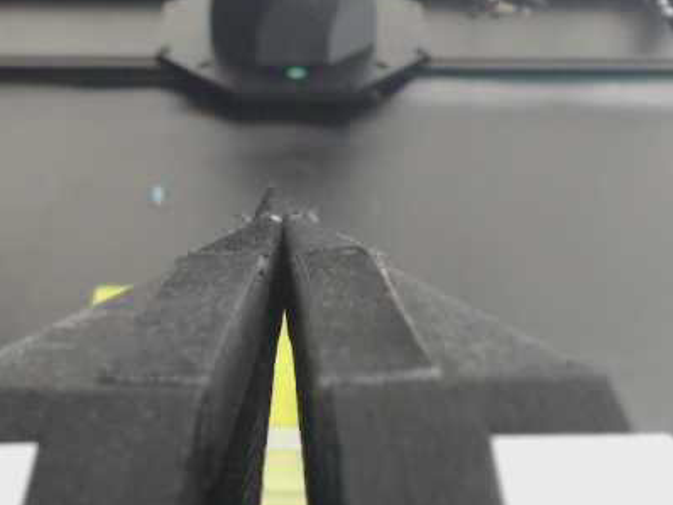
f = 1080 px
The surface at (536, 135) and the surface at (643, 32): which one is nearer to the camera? surface at (536, 135)
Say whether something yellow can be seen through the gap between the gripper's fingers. Yes, something yellow shows through the gap.
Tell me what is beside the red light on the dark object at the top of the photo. The small light on that dark object is green, not red, and it sits on a plain dark surface.
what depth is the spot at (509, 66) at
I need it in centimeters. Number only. 84
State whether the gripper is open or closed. Closed, or nearly so
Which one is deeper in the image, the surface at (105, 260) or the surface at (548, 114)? surface at (548, 114)
